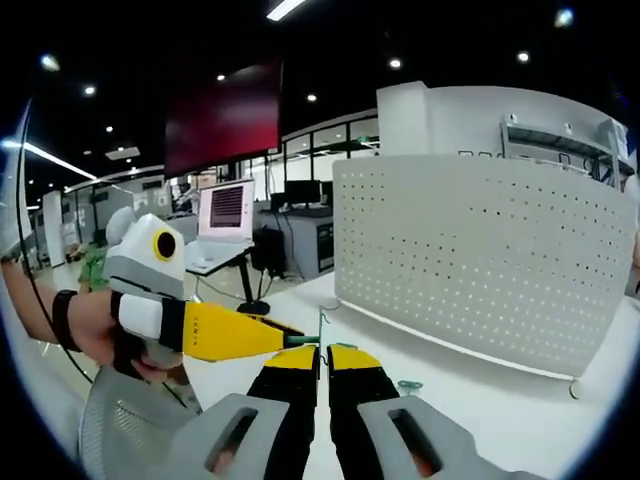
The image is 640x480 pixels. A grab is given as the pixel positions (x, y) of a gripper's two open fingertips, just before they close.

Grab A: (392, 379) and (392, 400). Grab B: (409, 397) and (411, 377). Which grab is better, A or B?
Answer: B

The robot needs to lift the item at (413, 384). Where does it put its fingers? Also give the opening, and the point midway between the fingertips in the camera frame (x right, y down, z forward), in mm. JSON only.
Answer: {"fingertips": [[408, 377], [409, 397]], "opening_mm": 45, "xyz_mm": [142, 231, 273]}

